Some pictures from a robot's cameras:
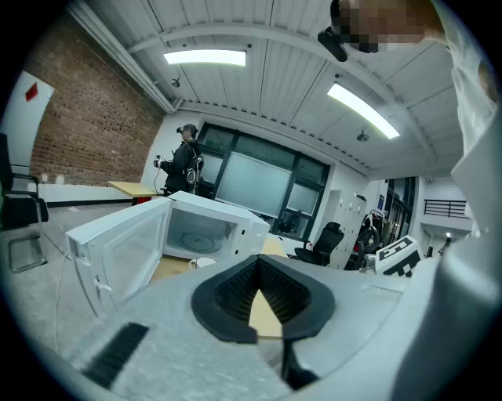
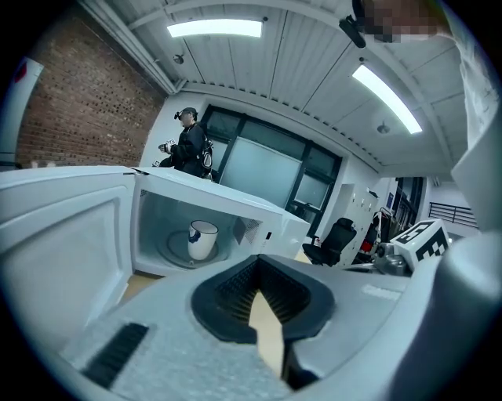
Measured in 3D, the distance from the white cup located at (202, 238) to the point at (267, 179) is 8.2 feet.
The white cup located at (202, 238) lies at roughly 0.9 feet from the camera.
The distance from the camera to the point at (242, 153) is 8.4 feet.
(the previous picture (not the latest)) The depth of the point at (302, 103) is 5.4 feet.
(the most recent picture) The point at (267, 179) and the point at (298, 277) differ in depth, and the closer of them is the point at (298, 277).
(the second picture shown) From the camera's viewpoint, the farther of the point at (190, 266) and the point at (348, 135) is the point at (348, 135).
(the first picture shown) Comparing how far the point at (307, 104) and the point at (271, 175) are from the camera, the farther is the point at (271, 175).
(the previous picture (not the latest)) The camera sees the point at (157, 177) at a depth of 8.2 feet.
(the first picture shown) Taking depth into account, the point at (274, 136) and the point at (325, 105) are 4.3 feet apart.
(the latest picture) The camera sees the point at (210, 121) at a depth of 8.4 feet.
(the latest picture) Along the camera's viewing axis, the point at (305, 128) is 7.3 feet out.
